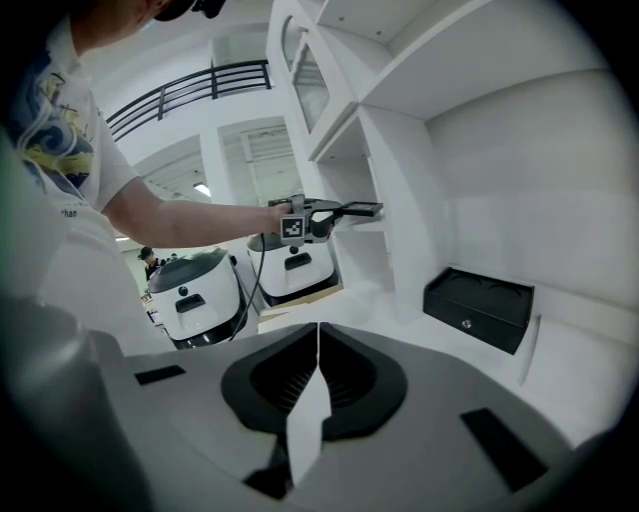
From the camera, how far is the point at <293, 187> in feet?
12.5
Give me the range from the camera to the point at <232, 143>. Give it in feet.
5.9
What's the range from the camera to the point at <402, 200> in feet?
0.9
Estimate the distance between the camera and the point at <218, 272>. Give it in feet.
2.4
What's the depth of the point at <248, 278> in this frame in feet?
4.1
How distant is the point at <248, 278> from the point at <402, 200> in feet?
4.3
